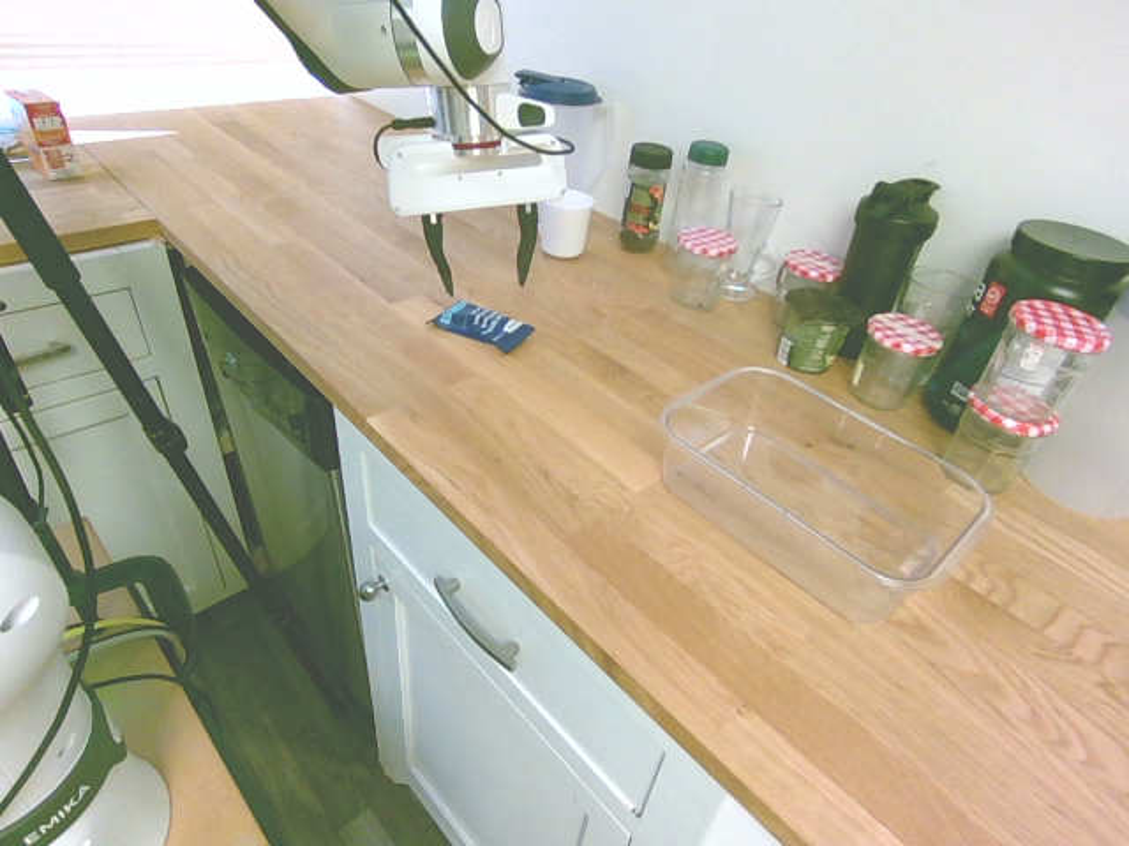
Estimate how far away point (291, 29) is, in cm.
57.4
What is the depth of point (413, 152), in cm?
71.5
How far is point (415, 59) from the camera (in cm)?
59.3
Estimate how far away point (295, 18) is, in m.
0.56
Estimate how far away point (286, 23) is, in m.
0.57
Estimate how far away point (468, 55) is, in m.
0.60
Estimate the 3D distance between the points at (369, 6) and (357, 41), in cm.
3.0
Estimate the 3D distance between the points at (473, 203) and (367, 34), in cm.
20.4
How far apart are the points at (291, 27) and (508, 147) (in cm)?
23.8
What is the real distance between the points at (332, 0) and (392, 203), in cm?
19.6
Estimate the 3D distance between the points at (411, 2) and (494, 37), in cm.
8.5
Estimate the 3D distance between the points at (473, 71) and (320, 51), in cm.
13.3
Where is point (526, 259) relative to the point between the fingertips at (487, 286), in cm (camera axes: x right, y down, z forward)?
4.7, -2.9, -1.3
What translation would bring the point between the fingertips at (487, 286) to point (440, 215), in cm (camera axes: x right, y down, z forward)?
-4.6, -6.5, -6.3
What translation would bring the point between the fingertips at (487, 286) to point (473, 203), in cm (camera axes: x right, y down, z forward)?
-0.8, -7.8, -6.6
